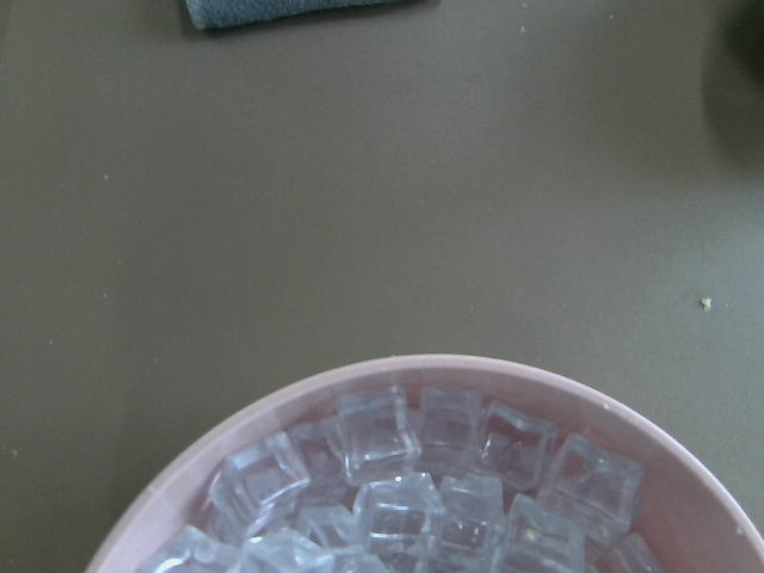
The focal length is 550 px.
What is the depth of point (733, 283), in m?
0.26
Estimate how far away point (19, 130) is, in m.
0.25
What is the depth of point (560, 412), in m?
0.17
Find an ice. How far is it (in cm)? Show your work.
Position in the image: (592, 482)
Edge pixels: (577, 522), (611, 452)
Apparent size = √((611 - 577)² + (522 - 452)²) = 78 px
Physical size ≈ 2.6 cm
Distance from the camera = focal length × physical size / apparent size = 550 × 2.6 / 78 = 18.3 cm
